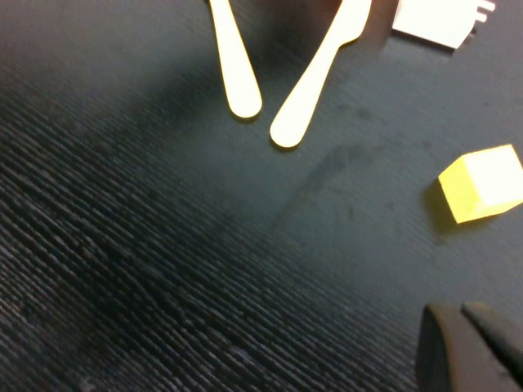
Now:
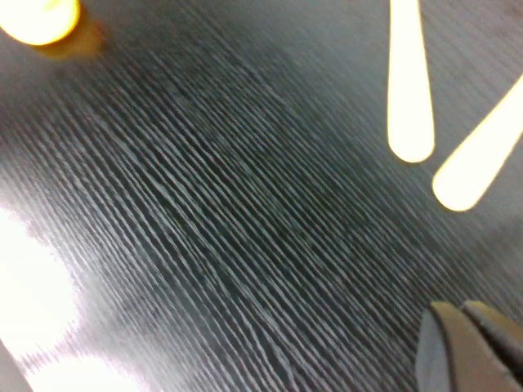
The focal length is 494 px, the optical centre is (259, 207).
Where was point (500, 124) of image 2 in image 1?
[308, 81]
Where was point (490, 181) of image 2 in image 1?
[311, 124]
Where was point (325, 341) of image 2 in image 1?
[210, 277]
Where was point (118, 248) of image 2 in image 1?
out of view
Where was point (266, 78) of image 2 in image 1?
[110, 70]
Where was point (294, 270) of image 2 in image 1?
[169, 224]
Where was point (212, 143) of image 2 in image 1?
[68, 129]
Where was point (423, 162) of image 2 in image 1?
[258, 118]
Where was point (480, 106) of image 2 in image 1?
[290, 71]
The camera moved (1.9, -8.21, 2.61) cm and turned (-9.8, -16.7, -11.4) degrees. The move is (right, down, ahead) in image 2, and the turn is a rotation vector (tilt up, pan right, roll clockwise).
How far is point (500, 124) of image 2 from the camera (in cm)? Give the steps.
Match in image 1: (308, 81)
Lens distortion: small
With the camera's turn undone = (308, 81) rotated by (9.8, 16.7, 11.4) degrees = (508, 0)
Shift in y = 0 - 124 = -124 px
Pixels from centre = 0 - 207 = -207 px
Depth = (focal length · move down - pixels from centre · move ahead) / shift = (494 · (-8.21) - (-207) · 2.61) / (-124) = (-4055.74 - (-540.27)) / (-124) = -3515.47 / (-124) = 28.4 cm
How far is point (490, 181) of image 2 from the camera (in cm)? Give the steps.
Match in image 1: (311, 124)
Lens distortion: small
With the camera's turn undone = (311, 124) rotated by (9.8, 16.7, 11.4) degrees = (499, 52)
Shift in y = 52 - 181 = -129 px
Pixels from centre = 52 - 207 = -155 px
Depth = (focal length · move down - pixels from centre · move ahead) / shift = (494 · (-8.21) - (-155) · 2.61) / (-129) = (-4055.74 - (-404.55)) / (-129) = -3651.19 / (-129) = 28.3 cm
